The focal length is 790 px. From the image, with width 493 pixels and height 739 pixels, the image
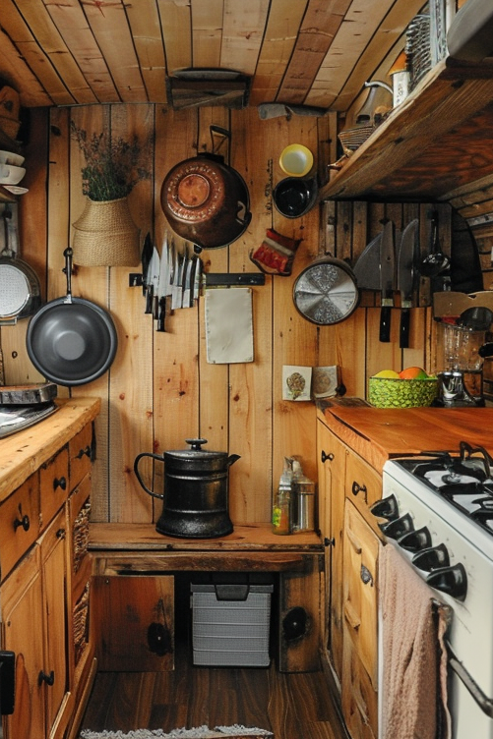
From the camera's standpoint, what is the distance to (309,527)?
3341mm

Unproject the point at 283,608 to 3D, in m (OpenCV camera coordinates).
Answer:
(0.15, 0.96, 3.15)

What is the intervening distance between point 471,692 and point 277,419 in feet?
7.45

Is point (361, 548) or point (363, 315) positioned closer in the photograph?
point (361, 548)

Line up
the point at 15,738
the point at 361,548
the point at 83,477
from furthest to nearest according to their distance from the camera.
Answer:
the point at 83,477, the point at 361,548, the point at 15,738

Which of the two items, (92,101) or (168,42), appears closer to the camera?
(168,42)

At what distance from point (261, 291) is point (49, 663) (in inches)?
74.0

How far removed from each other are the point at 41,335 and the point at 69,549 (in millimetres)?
1182

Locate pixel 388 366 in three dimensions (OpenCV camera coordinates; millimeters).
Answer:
(625, -12, 3559)

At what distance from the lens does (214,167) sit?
3.34 m

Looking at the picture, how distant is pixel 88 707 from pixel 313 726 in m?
0.82

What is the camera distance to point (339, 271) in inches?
137

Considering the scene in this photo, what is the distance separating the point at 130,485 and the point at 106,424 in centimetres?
30

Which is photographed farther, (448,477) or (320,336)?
(320,336)

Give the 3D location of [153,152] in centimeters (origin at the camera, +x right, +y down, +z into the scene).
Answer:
(-41, -94, 346)

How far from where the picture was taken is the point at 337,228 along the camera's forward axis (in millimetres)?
3493

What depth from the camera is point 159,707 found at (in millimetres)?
2857

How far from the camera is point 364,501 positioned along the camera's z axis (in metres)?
2.37

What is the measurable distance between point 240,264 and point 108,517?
126 centimetres

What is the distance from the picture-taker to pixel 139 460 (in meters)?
3.45

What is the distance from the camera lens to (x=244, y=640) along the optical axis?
3191 millimetres

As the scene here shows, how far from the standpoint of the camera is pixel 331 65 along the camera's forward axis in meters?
2.92

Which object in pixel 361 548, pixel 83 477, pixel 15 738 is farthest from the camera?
pixel 83 477
